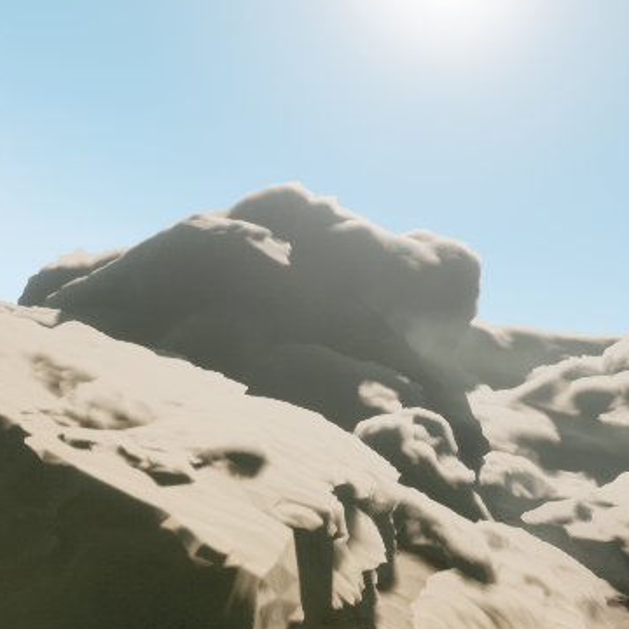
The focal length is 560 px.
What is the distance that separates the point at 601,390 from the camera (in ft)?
257

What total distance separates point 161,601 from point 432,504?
788 inches

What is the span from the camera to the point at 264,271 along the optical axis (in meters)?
58.3

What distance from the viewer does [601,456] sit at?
74138 millimetres

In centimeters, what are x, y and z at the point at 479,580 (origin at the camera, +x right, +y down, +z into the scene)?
(774, 1262, 2776)

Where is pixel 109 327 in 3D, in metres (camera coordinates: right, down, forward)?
(-19.35, 1.22, 51.45)

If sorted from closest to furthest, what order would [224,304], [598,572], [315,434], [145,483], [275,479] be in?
1. [145,483]
2. [275,479]
3. [315,434]
4. [598,572]
5. [224,304]

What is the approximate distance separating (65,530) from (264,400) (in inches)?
774

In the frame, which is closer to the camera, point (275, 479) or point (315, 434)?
point (275, 479)

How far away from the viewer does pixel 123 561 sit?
51.0ft

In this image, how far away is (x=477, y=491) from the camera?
4135cm

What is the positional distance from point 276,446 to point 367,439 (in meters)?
16.4

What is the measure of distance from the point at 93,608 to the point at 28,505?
432cm

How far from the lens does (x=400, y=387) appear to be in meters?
49.8

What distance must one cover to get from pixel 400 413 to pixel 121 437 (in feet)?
90.3

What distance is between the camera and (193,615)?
585 inches

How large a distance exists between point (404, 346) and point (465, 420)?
10.9 meters

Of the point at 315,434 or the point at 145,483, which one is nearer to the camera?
the point at 145,483

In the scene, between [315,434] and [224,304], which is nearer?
[315,434]

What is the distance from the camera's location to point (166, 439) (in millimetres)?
21141

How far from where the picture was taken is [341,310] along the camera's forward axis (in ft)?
204

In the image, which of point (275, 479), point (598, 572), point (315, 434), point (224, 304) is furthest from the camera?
point (224, 304)

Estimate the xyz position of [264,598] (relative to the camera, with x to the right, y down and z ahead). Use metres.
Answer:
(-1.44, 7.86, 15.88)
